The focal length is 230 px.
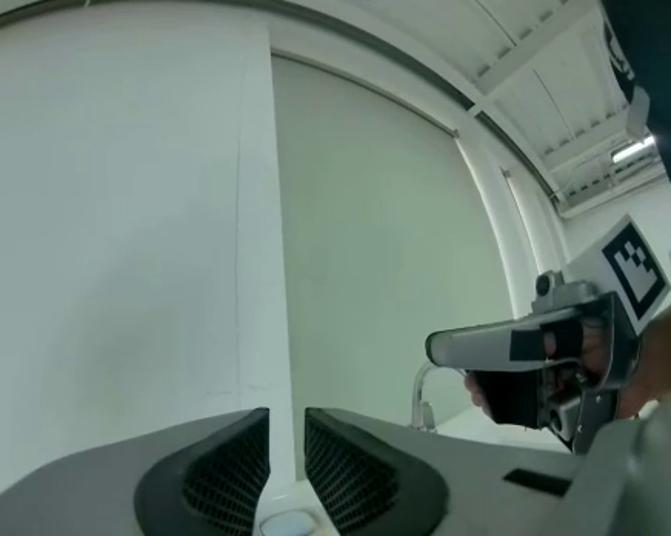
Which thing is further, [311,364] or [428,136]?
[428,136]

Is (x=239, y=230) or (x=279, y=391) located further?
(x=239, y=230)

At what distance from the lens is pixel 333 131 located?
96.5 cm

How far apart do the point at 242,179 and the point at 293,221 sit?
0.767 feet

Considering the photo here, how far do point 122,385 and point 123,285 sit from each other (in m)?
0.168

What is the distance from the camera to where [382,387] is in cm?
65.2

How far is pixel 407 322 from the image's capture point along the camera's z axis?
79.0cm

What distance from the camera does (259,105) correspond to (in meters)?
0.589

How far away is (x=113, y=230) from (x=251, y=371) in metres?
0.365

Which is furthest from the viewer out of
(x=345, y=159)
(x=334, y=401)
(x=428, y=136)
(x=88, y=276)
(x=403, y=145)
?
(x=428, y=136)

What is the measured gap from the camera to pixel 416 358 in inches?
29.98

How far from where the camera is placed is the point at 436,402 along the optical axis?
752 mm

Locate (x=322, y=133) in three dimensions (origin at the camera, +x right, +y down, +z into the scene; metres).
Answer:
(-0.038, -0.566, 0.923)

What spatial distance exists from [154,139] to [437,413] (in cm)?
118.0

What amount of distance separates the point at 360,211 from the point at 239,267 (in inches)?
22.13

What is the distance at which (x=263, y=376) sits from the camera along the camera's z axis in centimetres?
36.2

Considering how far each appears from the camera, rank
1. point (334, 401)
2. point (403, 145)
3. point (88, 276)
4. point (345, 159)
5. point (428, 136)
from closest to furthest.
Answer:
point (88, 276), point (334, 401), point (345, 159), point (403, 145), point (428, 136)

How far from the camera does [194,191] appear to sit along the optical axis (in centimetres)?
40.8

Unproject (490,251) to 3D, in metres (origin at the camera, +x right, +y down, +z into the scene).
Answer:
(0.976, -0.116, 1.394)

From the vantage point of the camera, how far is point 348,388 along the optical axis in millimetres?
594

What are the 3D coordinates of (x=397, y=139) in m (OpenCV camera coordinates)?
(0.363, -0.714, 1.245)

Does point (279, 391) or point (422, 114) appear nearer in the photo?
point (279, 391)

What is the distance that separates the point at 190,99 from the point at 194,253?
1.528 ft
